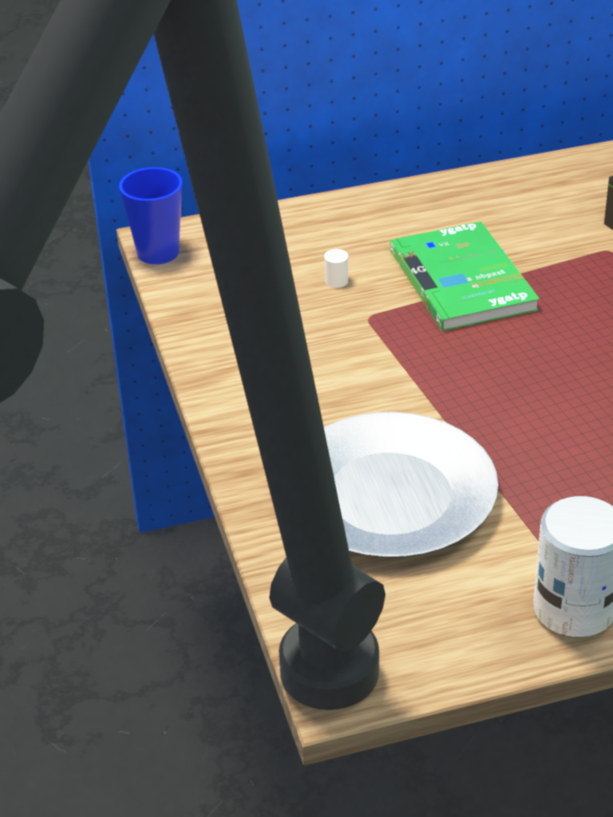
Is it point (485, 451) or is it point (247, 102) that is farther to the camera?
point (485, 451)

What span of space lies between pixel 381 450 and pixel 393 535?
12.5cm

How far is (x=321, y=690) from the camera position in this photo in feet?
4.334

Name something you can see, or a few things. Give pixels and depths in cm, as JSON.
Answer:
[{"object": "book", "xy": [463, 275], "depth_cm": 180.5}, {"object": "plate", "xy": [408, 482], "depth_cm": 155.4}]

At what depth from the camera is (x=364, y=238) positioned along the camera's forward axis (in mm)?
1902

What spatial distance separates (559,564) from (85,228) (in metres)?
1.911

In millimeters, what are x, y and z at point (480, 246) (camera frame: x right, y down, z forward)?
(206, -191, 1850)

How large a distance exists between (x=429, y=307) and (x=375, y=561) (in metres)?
0.403

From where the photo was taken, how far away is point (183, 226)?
6.349ft

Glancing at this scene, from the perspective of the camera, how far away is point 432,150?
2124 millimetres

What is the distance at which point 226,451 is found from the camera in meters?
1.606

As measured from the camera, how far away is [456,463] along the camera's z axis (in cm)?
156.4

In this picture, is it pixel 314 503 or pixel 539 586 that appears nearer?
pixel 314 503

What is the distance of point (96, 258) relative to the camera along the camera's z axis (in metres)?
2.992

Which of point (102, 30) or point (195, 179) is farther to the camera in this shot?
point (195, 179)

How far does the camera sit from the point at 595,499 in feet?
4.507

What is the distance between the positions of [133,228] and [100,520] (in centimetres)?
71.0

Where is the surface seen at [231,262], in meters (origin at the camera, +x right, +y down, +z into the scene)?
(-0.048, -0.094, 1.005)
